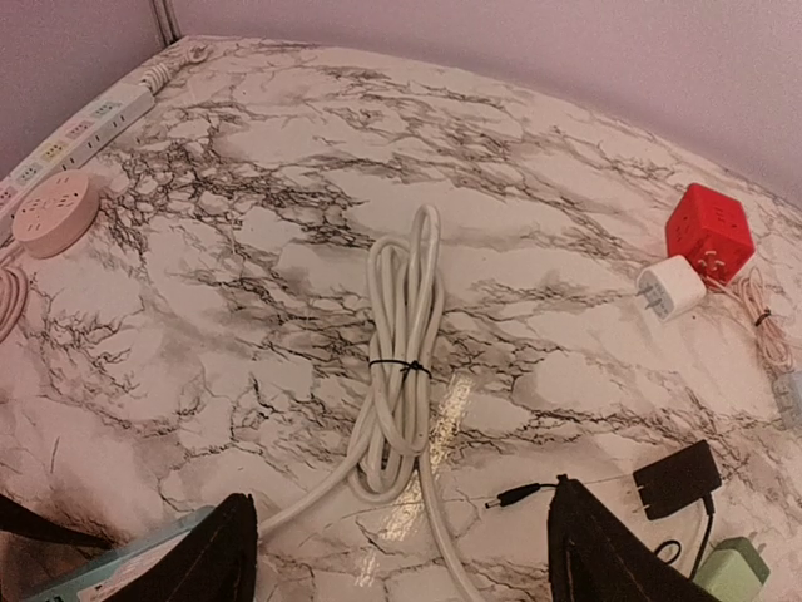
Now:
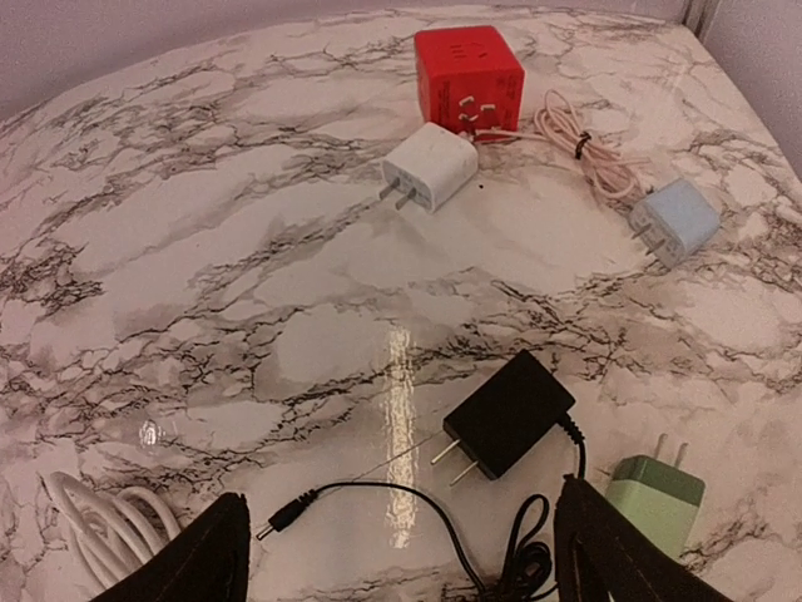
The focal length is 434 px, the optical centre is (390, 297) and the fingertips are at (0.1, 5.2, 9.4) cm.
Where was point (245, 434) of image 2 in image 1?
[494, 423]
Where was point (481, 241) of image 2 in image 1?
[686, 357]
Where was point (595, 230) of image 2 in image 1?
[752, 381]
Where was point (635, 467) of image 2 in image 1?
[738, 542]
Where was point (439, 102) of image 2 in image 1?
[695, 245]
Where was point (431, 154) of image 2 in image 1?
[680, 281]
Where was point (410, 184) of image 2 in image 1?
[659, 296]
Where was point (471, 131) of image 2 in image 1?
[703, 274]
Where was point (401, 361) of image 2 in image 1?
[619, 416]
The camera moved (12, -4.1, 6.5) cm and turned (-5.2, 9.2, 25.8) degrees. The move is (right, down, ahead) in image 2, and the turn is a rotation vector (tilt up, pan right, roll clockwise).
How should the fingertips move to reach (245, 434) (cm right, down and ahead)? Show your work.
Match in image 1: (494, 423)
Lens distortion: too large to triangulate
Depth by eye: about 20.4 cm
Right of the camera: about -7.4 cm
Down from the camera: about 6.9 cm
From the fingertips = (right, down, depth) - fingertips = (-7.4, 6.9, 20.4) - (0.1, 5.2, 9.4) = (-7.5, 1.7, 11.0) cm
Between the fingers? no
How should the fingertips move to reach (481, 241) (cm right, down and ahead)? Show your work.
Match in image 1: (686, 357)
Lens distortion: too large to triangulate
Depth by eye: about 24.2 cm
Right of the camera = (x - centre x) * depth / focal length = (481 - 390) * 24.2 / 434 = 5.1 cm
Down from the camera = (y - centre y) * depth / focal length = (241 - 297) * 24.2 / 434 = -3.1 cm
From the fingertips = (right, down, depth) - fingertips = (5.1, -3.1, 24.2) - (0.1, 5.2, 9.4) = (5.0, -8.3, 14.8) cm
Between the fingers? no
